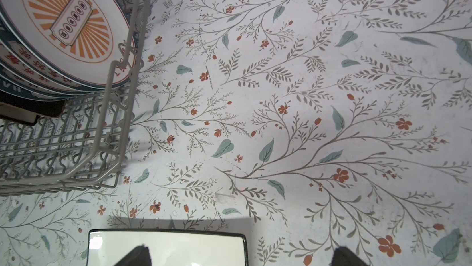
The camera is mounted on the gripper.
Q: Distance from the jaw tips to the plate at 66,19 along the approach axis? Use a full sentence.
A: Along the tool axis, the plate at 66,19 sits beyond the tool tip by 25.9 cm.
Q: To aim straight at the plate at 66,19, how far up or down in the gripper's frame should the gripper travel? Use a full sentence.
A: In gripper coordinates, the vertical delta from the gripper's pointing axis to the plate at 66,19 is 11.9 cm up.
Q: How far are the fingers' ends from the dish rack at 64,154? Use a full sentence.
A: The distance separating the dish rack from the fingertips is 40.1 cm.
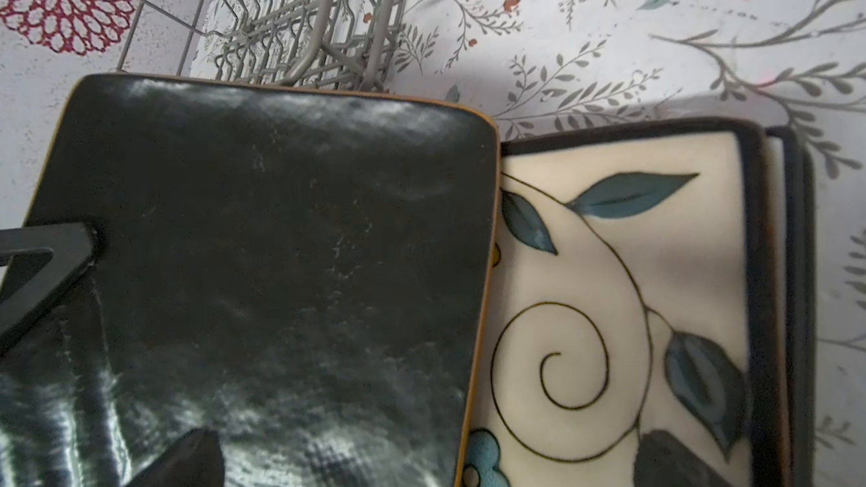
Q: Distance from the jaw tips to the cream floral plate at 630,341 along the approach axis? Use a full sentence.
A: Along the tool axis, the cream floral plate at 630,341 sits beyond the tool tip by 3.8 cm.
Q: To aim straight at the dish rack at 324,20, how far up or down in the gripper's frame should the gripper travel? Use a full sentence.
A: In gripper coordinates, the vertical delta from the gripper's pointing axis to the dish rack at 324,20 is 7.0 cm up.
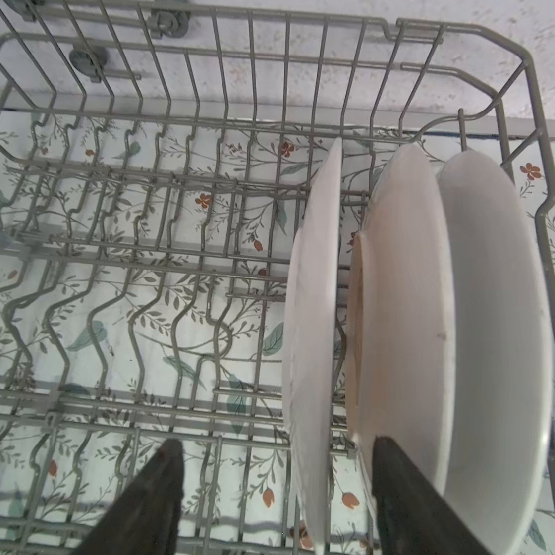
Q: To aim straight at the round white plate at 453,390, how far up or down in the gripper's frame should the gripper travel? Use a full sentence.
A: In gripper coordinates, the vertical delta from the gripper's pointing axis to the round white plate at 453,390 is 2.0 cm up.
